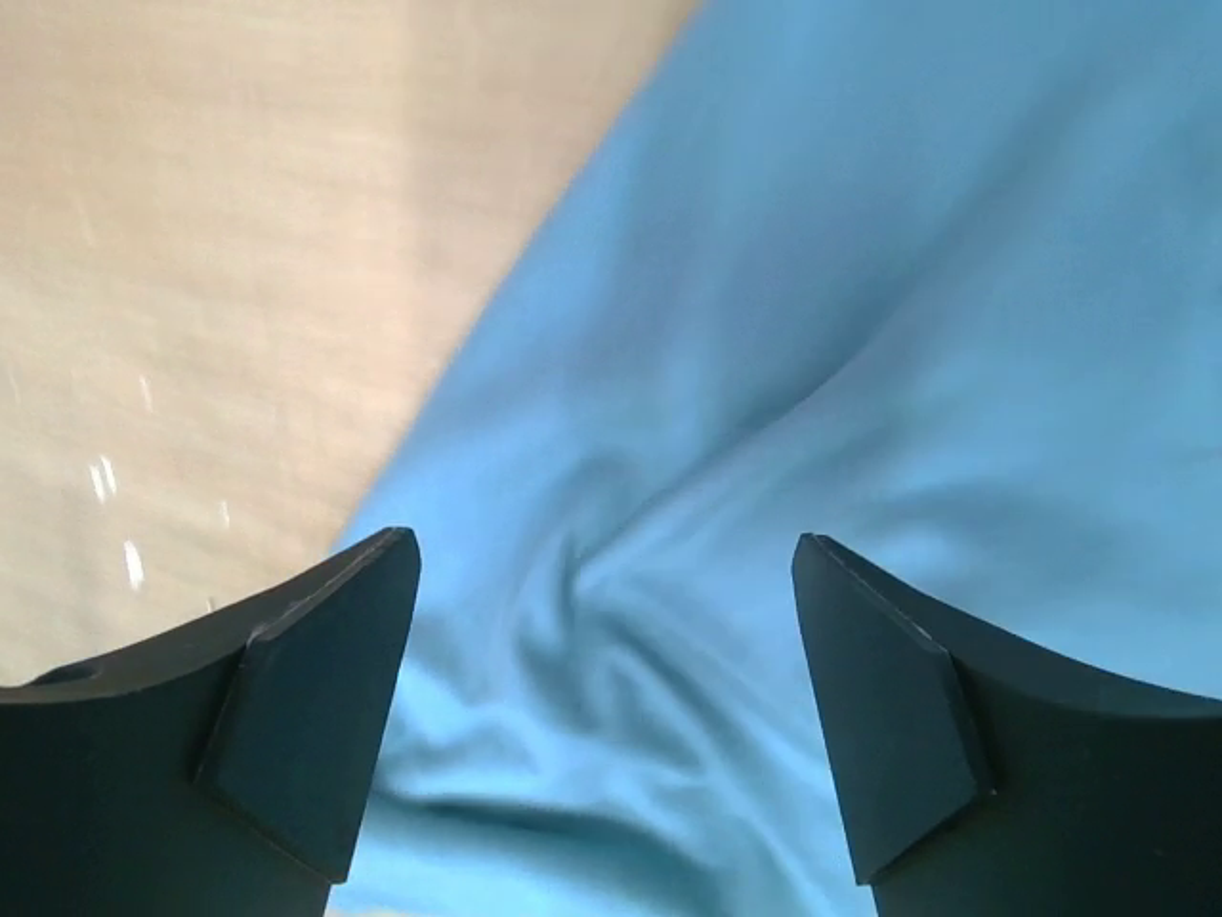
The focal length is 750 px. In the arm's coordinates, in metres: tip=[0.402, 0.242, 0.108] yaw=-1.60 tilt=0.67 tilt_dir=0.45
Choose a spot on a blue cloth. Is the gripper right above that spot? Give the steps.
Blue cloth: at (875, 285)
Where the gripper would land: (684, 460)
Offset right in the picture: about 0.046 m
Offset up in the picture: about 0.049 m
Picture right, in the arm's axes = (cos(yaw), sin(yaw)) = (cos(-1.60), sin(-1.60)) = (-0.029, -1.000)
Picture up, in the arm's axes = (-sin(yaw), cos(yaw)) = (1.000, -0.029)
Move = offset right * picture right + offset up * picture up = 0.046 * (-0.029, -1.000) + 0.049 * (1.000, -0.029) = (0.048, -0.047) m
Target = tip + move = (0.402, 0.242) + (0.048, -0.047) = (0.450, 0.195) m
Length of the move = sqrt(0.048^2 + (-0.047)^2) = 0.067 m
Lined up (within 0.02 m)? 0.067 >= 0.02, so no
